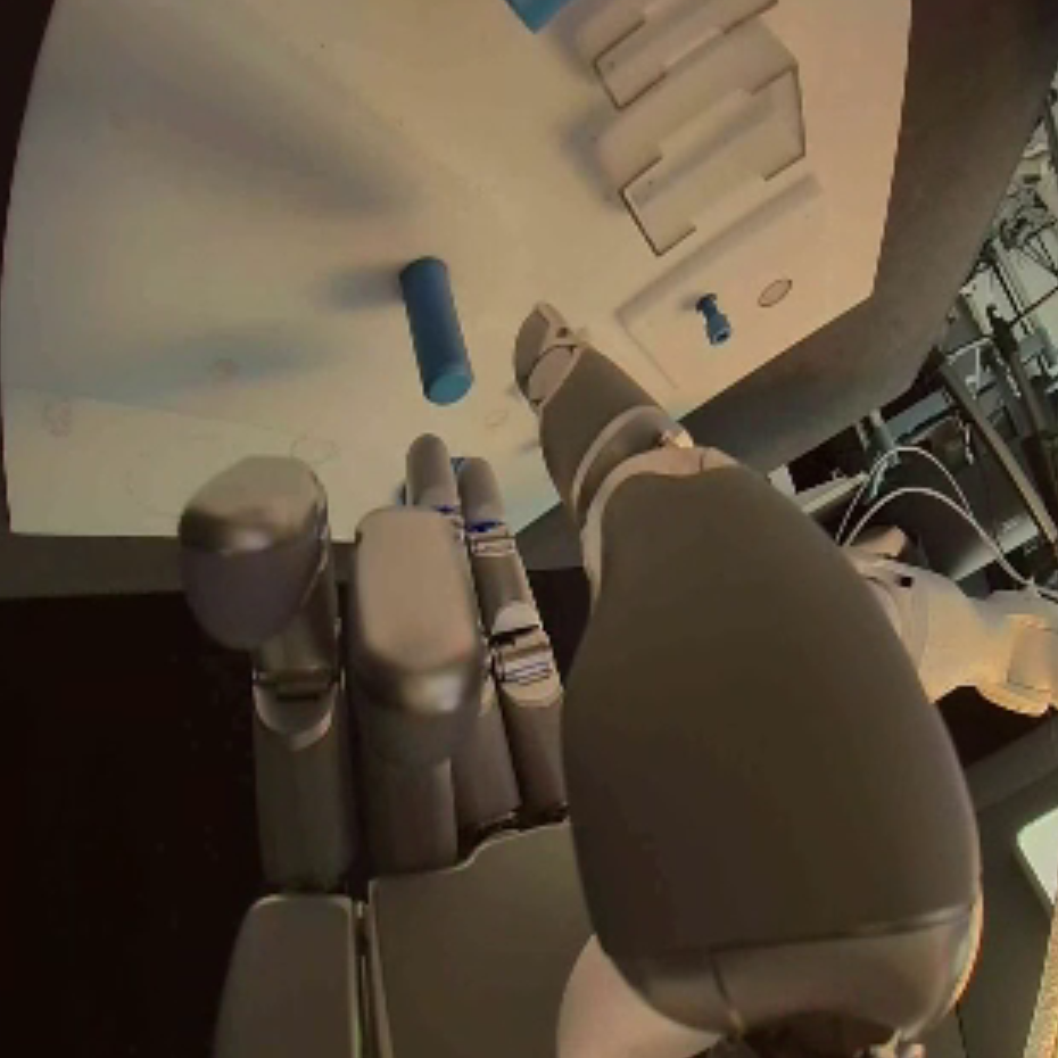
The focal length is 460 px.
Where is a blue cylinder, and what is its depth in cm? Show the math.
Location: (435, 329)
Edge pixels: (419, 262), (452, 401)
Size in the image = √((452 - 419)² + (401 - 262)²) = 143 px
True size ≈ 4.2 cm
Distance from the camera = focal length · true size / size in the image = 460 · 4.2 / 143 = 13.5 cm
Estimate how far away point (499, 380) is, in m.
0.226
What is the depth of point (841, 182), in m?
0.181
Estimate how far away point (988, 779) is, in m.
2.156
